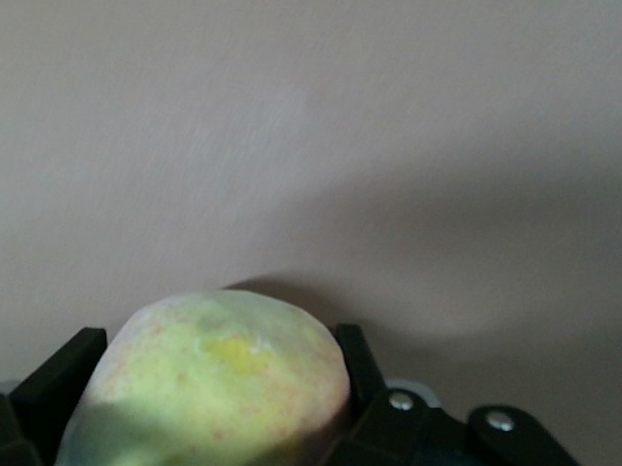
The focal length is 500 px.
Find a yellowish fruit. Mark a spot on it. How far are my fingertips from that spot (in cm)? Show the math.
Where the fingertips would meet: at (222, 343), depth ≈ 16.4 cm
Yellowish fruit: at (217, 379), depth ≈ 10.9 cm
Forward = object depth − fingertip depth = 10.9 − 16.4 = -5.5 cm
Right of the fingertips ≈ 0.2 cm
Down from the fingertips ≈ -1.2 cm
Total distance = √(forward² + right² + down²) = √((-5.5)² + 0.2² + (-1.2)²) = 5.6 cm
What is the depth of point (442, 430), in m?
0.102
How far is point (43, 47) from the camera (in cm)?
19.0
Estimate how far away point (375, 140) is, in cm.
15.9
